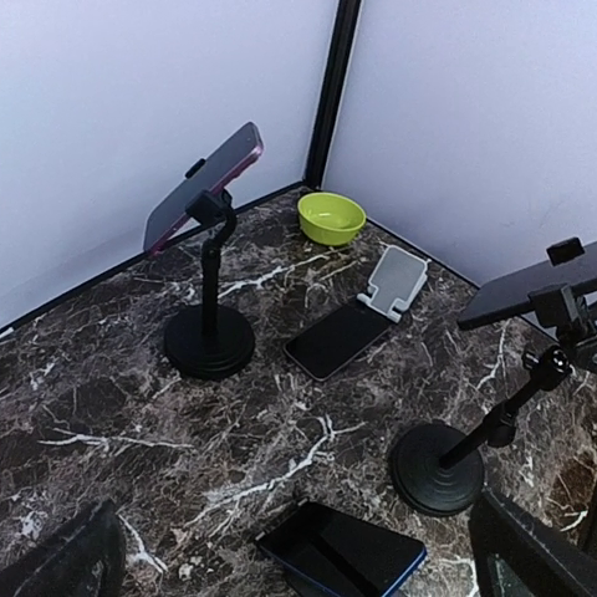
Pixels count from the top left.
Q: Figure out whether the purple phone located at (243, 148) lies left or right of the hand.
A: left
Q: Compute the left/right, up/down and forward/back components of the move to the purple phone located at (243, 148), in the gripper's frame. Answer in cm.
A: left: 4.4 centimeters, up: 6.4 centimeters, forward: 30.3 centimeters
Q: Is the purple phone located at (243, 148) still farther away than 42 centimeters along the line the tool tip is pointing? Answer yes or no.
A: no
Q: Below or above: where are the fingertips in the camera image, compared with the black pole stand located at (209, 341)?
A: below
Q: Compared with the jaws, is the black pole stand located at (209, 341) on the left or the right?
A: left
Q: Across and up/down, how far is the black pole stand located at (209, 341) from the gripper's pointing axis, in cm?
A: left: 10.1 centimeters, down: 16.2 centimeters
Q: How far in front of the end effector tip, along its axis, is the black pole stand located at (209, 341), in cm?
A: about 37.7 centimeters
